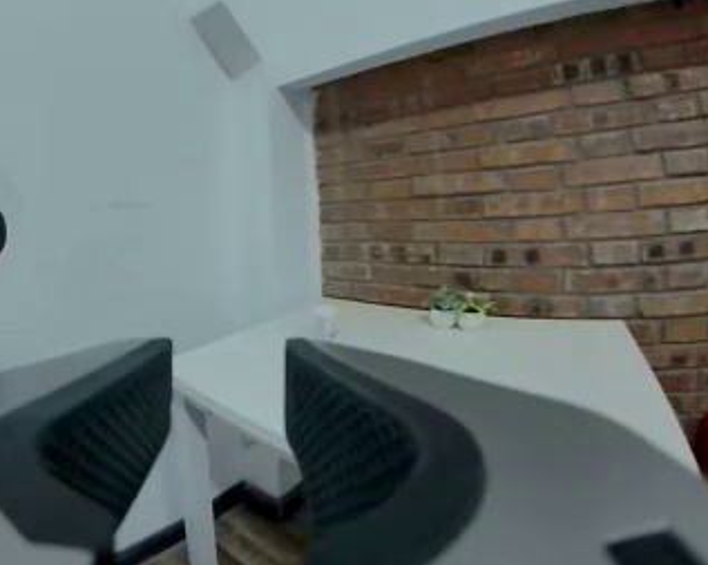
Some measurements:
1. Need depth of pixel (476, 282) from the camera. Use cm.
That's 91.2 cm.
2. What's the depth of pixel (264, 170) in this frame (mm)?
Estimated at 878 mm.
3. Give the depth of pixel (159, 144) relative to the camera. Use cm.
69.2 cm from the camera.
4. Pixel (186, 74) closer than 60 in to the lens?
yes
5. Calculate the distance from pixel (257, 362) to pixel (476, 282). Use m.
Just about 0.566 m.
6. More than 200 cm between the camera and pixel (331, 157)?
no
